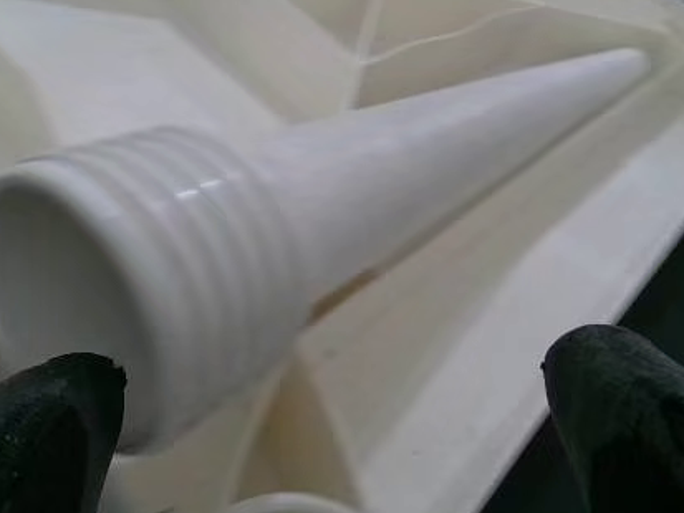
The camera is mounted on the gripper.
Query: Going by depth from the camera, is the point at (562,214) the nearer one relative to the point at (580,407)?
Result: no
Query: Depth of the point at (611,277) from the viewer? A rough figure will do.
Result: 26 centimetres
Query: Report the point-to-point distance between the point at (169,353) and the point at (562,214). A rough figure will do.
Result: 22 centimetres
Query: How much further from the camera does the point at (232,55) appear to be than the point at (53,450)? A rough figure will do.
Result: 18 centimetres
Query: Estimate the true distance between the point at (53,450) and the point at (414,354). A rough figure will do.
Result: 13 centimetres
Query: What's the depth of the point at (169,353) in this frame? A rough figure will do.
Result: 9 centimetres
